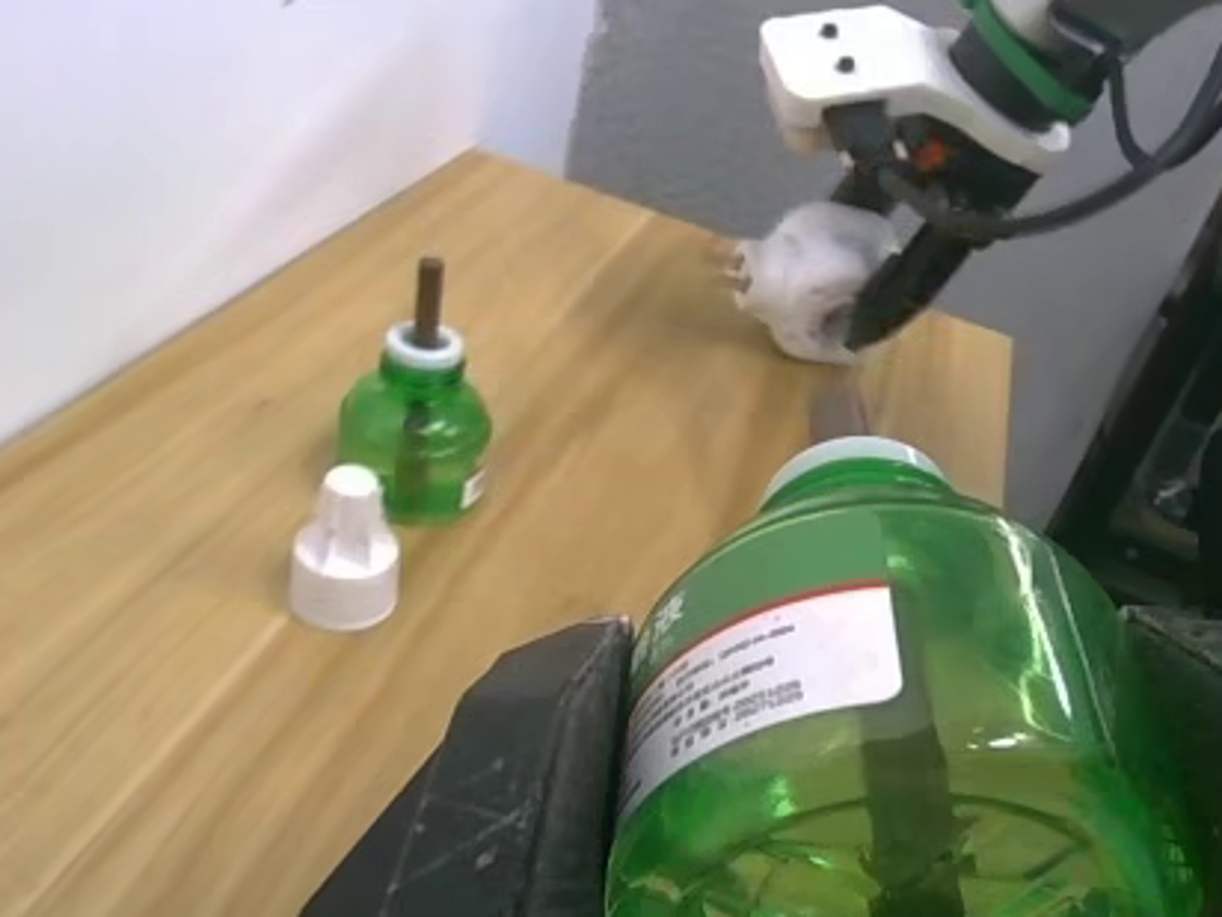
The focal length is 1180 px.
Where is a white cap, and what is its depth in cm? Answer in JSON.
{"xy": [345, 577], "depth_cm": 29.5}
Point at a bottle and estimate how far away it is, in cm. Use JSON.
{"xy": [891, 865], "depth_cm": 7.9}
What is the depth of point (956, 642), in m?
0.080
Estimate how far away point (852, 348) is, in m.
0.485
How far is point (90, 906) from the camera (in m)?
0.227
